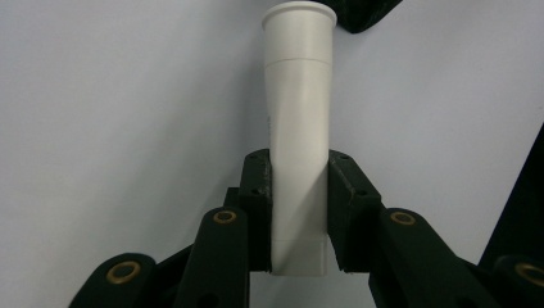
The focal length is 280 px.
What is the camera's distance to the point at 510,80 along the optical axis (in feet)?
0.447

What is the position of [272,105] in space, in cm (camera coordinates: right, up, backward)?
(0.0, 1.7, -9.6)

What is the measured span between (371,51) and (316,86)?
0.206 feet

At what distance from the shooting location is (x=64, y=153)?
134 mm

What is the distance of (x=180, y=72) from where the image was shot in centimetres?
13.6

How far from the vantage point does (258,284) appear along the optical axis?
0.129 m

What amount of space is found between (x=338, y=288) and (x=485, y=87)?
0.121m

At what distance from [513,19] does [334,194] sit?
0.451ft

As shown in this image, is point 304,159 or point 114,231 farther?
point 114,231

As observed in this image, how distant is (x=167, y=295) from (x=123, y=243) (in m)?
0.085

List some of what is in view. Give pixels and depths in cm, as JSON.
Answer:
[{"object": "white plastic squeeze tube", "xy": [298, 121], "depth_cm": 9.2}]

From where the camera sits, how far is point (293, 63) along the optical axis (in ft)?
0.300

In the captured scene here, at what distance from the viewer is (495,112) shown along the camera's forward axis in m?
0.135

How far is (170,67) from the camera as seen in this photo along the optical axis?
0.137 metres

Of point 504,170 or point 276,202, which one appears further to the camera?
point 504,170

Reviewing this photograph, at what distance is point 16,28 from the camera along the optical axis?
0.452 feet

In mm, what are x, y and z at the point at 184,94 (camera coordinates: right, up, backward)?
(-43, 29, -136)

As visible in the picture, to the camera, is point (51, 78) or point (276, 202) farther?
point (51, 78)
